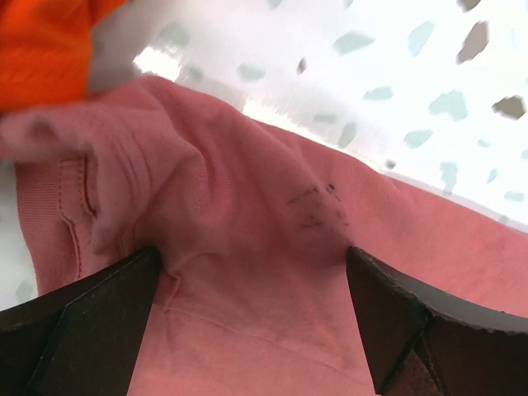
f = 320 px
fingers to the orange t-shirt near (x=44, y=33) how far Answer: Around 10.7 cm
Is the robot's tool lined up with the pink t-shirt near (x=252, y=209), allowing 3 cm of error? Yes or no? Answer: Yes
How far forward, along the gripper's axis, is the pink t-shirt near (x=252, y=209) from the tips of the jaws? Answer: Around 1.3 cm
